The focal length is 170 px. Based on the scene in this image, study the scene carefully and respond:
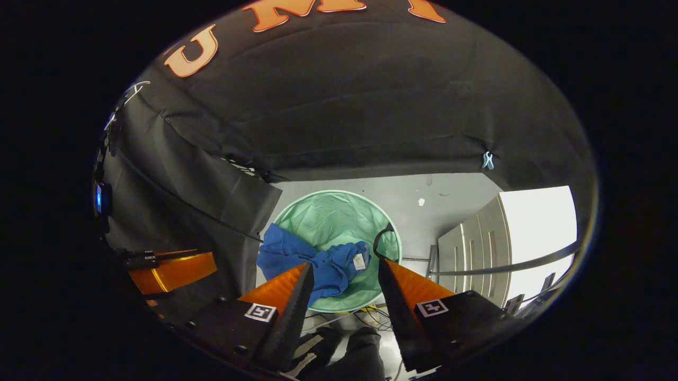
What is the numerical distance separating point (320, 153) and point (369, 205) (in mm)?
516

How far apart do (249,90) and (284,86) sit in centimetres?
14.5

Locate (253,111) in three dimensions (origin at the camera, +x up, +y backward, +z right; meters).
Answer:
(0.404, -0.583, -0.374)

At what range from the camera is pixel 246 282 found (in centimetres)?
87.5

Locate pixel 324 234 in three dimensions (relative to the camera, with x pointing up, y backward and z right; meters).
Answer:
(-0.191, -0.700, -0.067)

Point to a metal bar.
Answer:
(487, 271)

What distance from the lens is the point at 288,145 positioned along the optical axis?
81.3 cm

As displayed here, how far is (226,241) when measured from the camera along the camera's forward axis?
830 mm

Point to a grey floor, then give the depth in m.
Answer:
[449, 198], 0.868 m

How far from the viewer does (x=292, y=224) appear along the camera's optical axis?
573mm

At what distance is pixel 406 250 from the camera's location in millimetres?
786

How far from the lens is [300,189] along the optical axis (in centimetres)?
117.8

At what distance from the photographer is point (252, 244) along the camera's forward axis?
39.44 inches

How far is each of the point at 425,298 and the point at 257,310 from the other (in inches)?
3.92

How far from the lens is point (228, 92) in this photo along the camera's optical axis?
0.445 meters

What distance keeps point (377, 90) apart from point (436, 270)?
93.8 centimetres

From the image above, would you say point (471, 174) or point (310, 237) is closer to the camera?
point (310, 237)

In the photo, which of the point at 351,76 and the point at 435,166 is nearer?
the point at 351,76

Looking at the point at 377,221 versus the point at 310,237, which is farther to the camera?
the point at 310,237
